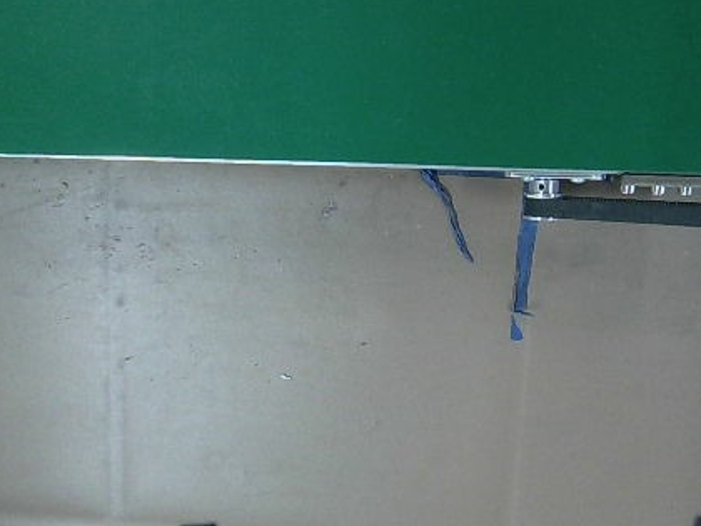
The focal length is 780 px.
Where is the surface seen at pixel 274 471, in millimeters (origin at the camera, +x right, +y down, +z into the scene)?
(-48, 131, 493)

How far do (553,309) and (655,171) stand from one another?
0.117m

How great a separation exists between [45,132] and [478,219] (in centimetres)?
23.8

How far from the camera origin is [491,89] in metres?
0.373

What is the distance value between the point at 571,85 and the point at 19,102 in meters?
0.274

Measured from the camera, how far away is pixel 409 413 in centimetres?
47.7

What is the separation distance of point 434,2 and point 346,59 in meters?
0.050

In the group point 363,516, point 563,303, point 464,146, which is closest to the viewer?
point 464,146

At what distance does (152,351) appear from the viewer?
48.9 cm

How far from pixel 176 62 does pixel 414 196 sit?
15.3 cm

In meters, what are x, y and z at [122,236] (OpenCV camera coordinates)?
(-0.138, -0.016, 0.479)

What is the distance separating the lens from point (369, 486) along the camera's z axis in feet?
1.600

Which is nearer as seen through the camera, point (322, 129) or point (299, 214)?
point (322, 129)

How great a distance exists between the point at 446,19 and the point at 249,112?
0.349ft

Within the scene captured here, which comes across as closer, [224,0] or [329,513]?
[224,0]

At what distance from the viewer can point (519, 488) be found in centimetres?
47.7

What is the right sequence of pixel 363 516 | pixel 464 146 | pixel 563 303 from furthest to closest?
pixel 363 516, pixel 563 303, pixel 464 146

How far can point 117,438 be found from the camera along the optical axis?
0.501 meters

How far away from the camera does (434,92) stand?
0.376 meters

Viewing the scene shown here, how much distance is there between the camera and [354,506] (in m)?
0.491

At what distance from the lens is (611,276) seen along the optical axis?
17.73 inches

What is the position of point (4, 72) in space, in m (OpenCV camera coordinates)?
(-0.172, -0.095, 0.397)
